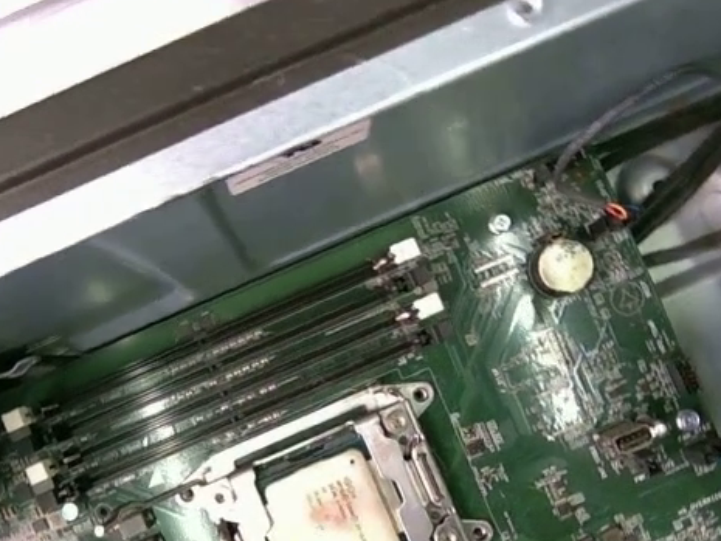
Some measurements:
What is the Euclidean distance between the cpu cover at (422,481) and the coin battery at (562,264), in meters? 0.093 meters.
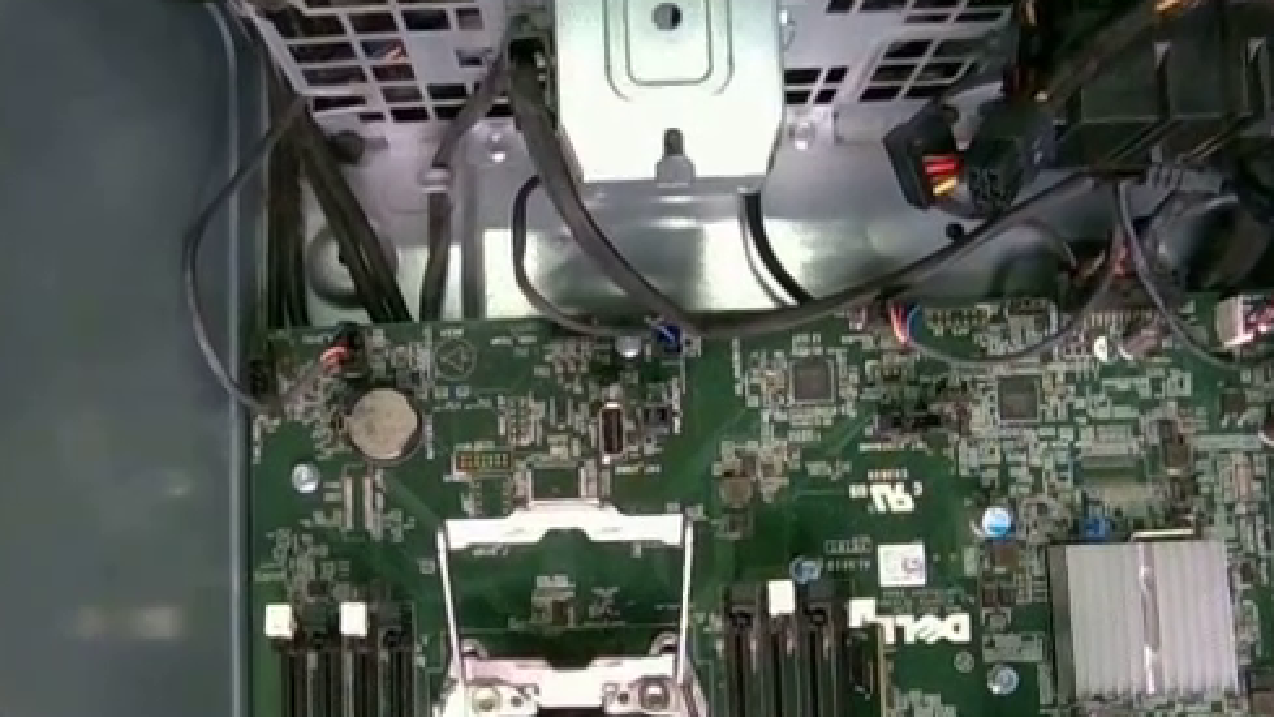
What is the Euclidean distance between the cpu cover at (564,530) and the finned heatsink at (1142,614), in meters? 0.159 meters.
